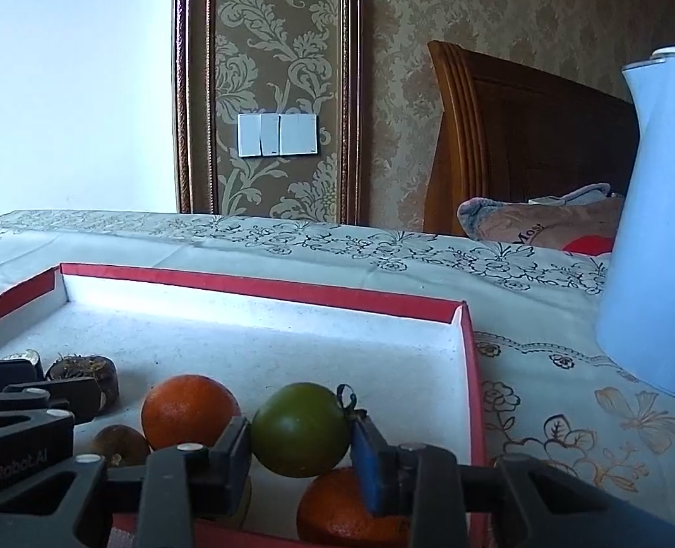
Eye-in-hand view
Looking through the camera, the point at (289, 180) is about 100.3 centimetres away.
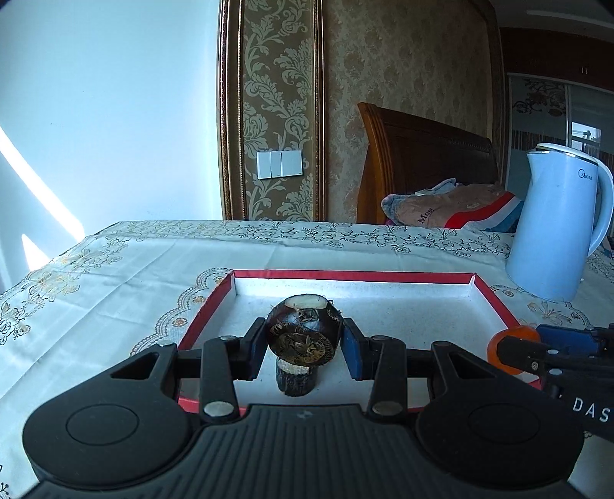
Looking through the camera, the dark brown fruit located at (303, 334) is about 13.1 centimetres away.
